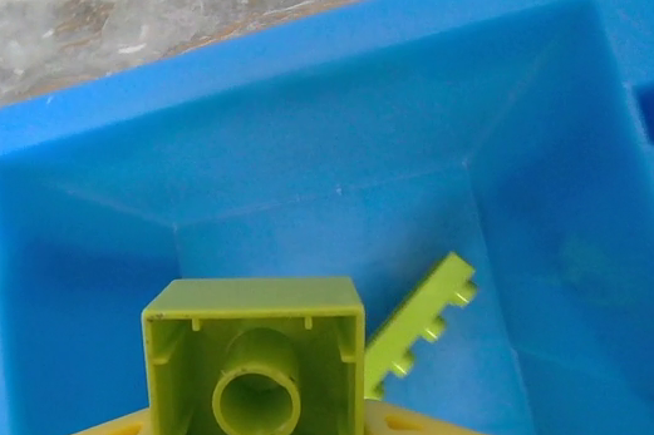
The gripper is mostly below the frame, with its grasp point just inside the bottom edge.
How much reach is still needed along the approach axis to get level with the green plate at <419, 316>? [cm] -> 6.7
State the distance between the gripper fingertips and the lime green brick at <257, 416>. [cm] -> 1.7
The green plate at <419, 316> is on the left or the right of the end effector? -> right
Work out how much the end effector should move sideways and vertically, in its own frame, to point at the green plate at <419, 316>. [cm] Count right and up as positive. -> [5.3, -2.0]
